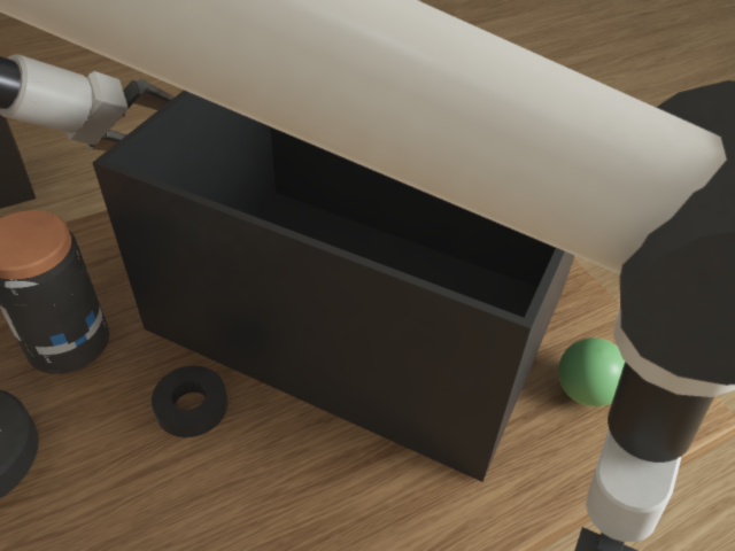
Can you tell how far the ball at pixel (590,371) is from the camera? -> I'd estimate 66.0 centimeters.
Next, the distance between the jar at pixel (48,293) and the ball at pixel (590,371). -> I get 49.4 centimeters.
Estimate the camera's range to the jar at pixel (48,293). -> It's about 62.8 centimeters away.
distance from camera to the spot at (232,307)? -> It's roughly 64.2 centimeters from the lens.
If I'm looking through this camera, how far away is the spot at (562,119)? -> Approximately 24.9 centimeters.
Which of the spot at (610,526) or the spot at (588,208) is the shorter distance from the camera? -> The spot at (588,208) is nearer.
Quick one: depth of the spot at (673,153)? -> Somewhere near 25.5 centimeters.
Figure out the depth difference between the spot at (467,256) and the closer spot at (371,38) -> By about 58.3 centimeters.
